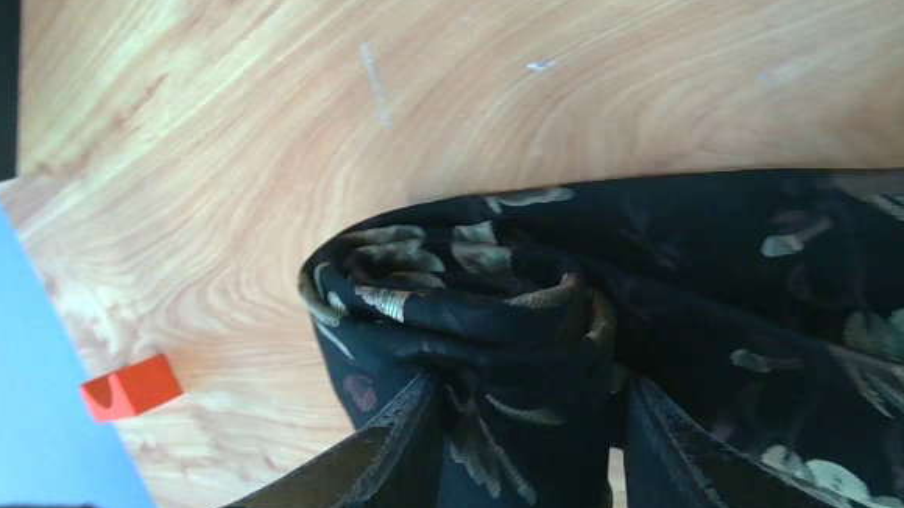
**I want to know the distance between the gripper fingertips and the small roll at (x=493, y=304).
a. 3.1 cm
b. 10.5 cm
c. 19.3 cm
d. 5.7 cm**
a.

